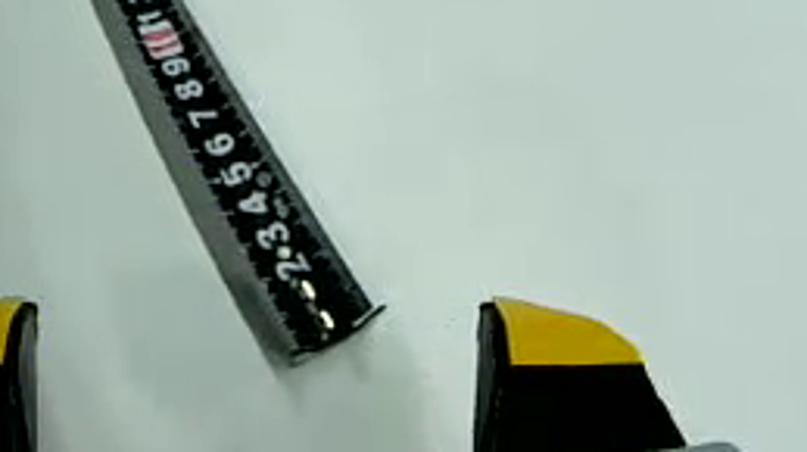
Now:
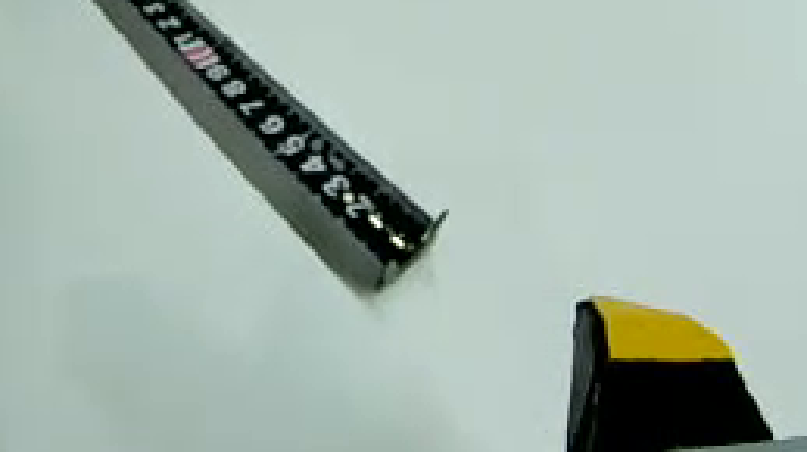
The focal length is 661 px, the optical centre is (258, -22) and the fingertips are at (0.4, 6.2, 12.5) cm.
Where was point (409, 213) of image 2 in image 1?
[347, 289]
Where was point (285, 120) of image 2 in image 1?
[236, 140]
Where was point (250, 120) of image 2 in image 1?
[196, 133]
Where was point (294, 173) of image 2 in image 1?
[228, 210]
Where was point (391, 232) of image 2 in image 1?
[321, 305]
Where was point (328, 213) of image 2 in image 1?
[253, 269]
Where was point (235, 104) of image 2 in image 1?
[184, 111]
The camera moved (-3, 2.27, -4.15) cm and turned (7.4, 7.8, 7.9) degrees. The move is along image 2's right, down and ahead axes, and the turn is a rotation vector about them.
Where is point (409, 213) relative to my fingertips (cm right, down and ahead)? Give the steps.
Same point in image 1: (347, 289)
Lens distortion: significant, but it mostly cancels in the depth
Without the rotation = (347, 289) rotated by (-7.4, -7.8, -7.9) degrees = (310, 385)
Disparity in y = 385 - 213 = 172 px
Pixels from centre = 385 - (-22) = 407 px
Depth = (focal length * move down - pixels from centre * move ahead) / disparity = (661 * 2.27 - 407 * (-4.15)) / 172 = (1500.47 - (-1689.05)) / 172 = 3189.52 / 172 = 18.5 cm
Right of the camera ≈ 4.5 cm
Down from the camera ≈ 7.0 cm
Offset = (right, down, depth) - fingertips = (4.5, 7.0, 18.5) - (0.4, 6.2, 12.5) = (4.1, 0.8, 6.0) cm
Between the fingers? no
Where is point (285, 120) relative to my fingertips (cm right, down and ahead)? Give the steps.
Same point in image 1: (236, 140)
Lens distortion: small
Without the rotation = (236, 140) rotated by (-7.4, -7.8, -7.9) degrees = (172, 244)
Disparity in y = 244 - 120 = 124 px
Pixels from centre = 244 - (-22) = 266 px
Depth = (focal length * move down - pixels from centre * move ahead) / disparity = (661 * 2.27 - 266 * (-4.15)) / 124 = (1500.47 - (-1103.9)) / 124 = 2604.37 / 124 = 21.0 cm
Right of the camera = (x - centre x) * depth / focal length = (285 - 258) * 21.0 / 661 = 0.9 cm
Down from the camera = (y - centre y) * depth / focal length = (120 - (-22)) * 21.0 / 661 = 4.5 cm
Offset = (right, down, depth) - fingertips = (0.9, 4.5, 21.0) - (0.4, 6.2, 12.5) = (0.5, -1.7, 8.5) cm
Between the fingers? no
